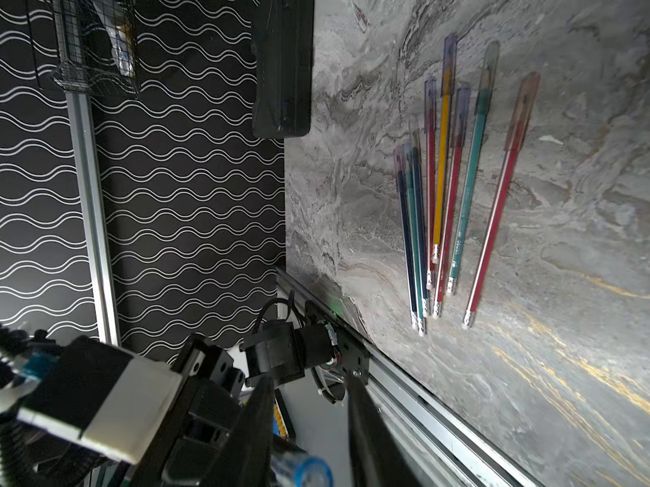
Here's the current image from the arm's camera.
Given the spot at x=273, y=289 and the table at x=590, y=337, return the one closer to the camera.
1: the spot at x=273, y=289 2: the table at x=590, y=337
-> 2
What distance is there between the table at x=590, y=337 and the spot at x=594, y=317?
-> 13 millimetres
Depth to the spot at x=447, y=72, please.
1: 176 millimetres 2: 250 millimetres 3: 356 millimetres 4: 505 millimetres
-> 2
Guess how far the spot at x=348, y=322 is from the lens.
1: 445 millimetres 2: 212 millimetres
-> 1
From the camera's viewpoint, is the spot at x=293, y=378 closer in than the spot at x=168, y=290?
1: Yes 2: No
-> 1
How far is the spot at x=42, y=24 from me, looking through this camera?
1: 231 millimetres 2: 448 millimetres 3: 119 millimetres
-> 2
